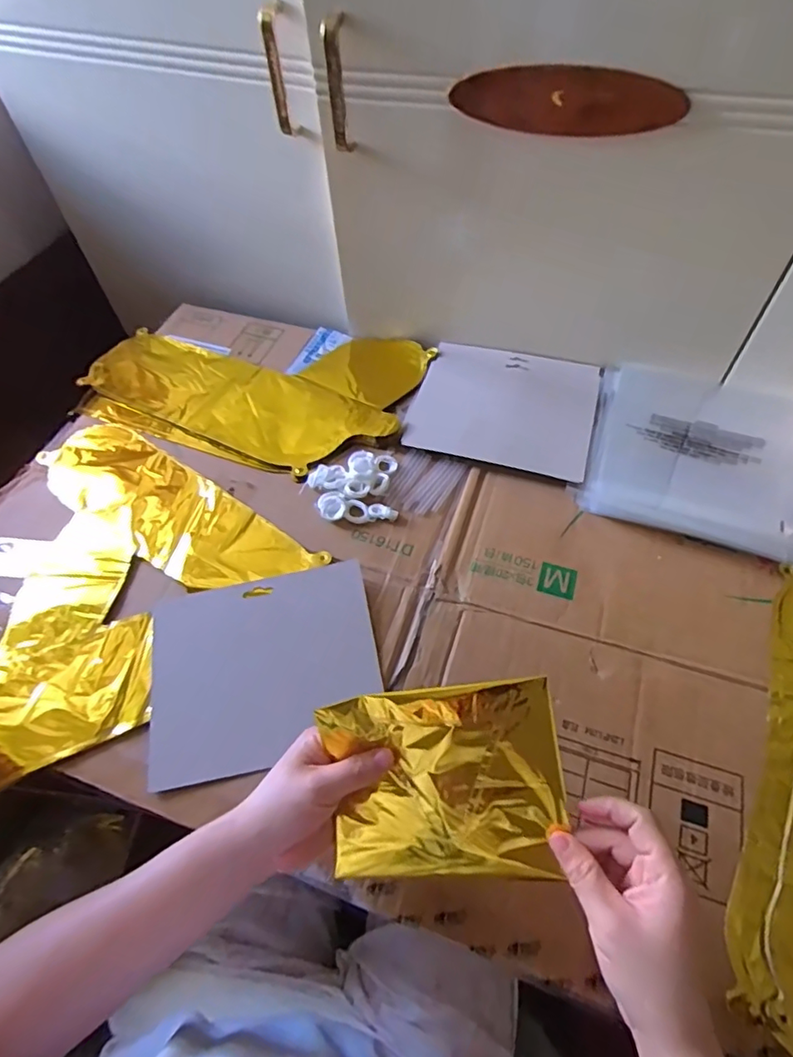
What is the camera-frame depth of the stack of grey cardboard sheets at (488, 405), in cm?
63.3
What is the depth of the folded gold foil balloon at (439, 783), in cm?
35.9
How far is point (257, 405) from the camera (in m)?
0.674
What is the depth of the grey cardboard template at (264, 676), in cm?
47.5
